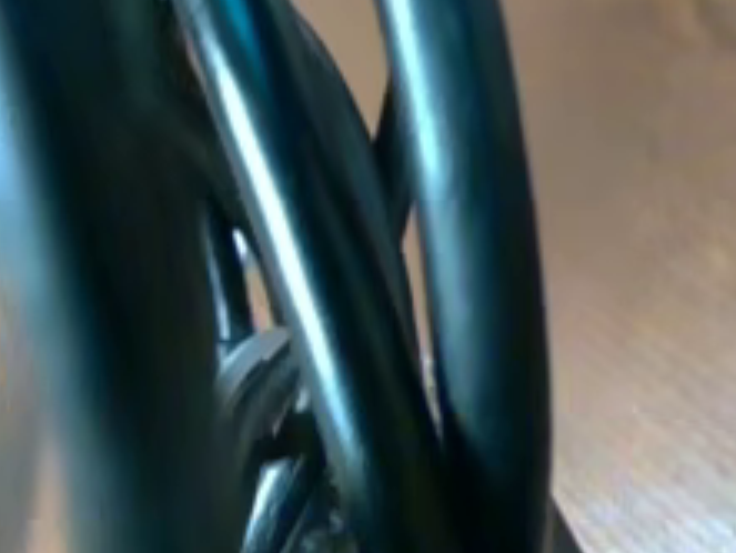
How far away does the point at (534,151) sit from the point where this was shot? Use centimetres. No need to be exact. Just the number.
34
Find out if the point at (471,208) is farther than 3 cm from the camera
yes
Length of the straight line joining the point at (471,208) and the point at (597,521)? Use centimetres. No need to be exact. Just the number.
25
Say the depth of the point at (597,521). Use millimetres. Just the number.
296
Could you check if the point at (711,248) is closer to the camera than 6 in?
no
